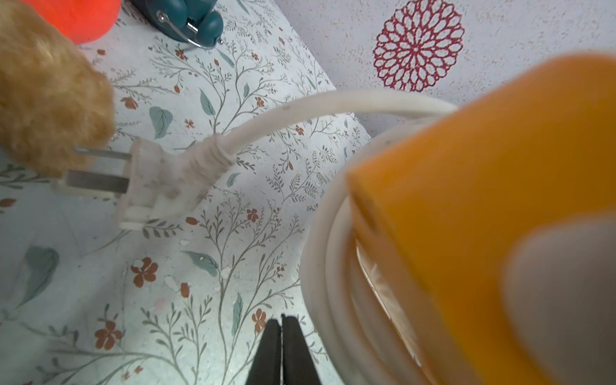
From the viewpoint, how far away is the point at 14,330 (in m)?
0.097

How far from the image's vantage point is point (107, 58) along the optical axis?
0.180 m

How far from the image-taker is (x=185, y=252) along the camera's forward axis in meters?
0.167

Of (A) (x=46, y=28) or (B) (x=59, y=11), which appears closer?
(A) (x=46, y=28)

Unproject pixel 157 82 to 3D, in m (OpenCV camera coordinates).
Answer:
(-0.137, -0.094, 0.206)

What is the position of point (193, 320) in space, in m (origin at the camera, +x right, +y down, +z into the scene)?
(-0.078, 0.081, 0.154)

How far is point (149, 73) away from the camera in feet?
0.665

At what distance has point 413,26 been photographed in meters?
0.521

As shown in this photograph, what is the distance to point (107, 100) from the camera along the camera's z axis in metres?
0.126

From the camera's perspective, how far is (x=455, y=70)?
21.22 inches

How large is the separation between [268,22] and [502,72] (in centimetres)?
47.9

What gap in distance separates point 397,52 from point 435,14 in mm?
86

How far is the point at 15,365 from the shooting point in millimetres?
94

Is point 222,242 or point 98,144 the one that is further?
point 222,242

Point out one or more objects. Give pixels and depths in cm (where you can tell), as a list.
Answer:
- two-pin plug [155,183]
- brown plush toy [30,94]: 9.7 cm

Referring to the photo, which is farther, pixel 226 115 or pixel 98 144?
pixel 226 115

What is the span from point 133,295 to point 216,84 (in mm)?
214

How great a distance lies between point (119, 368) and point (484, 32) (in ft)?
2.278
